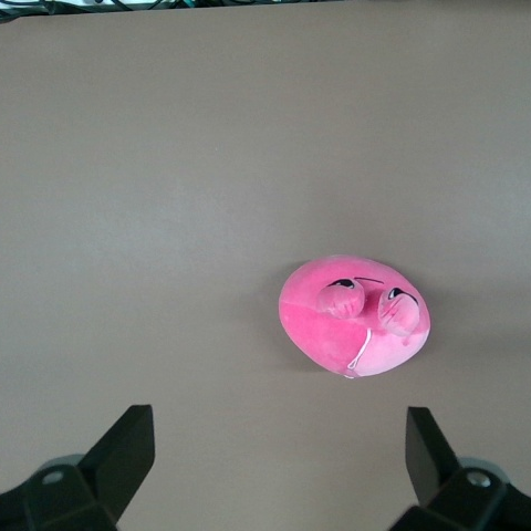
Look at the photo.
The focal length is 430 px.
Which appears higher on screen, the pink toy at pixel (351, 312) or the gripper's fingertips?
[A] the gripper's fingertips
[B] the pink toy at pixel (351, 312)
B
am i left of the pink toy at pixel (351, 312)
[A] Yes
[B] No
A
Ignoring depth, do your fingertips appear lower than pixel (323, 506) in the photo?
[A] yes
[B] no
B
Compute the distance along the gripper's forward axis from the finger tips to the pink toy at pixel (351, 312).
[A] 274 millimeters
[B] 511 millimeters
A
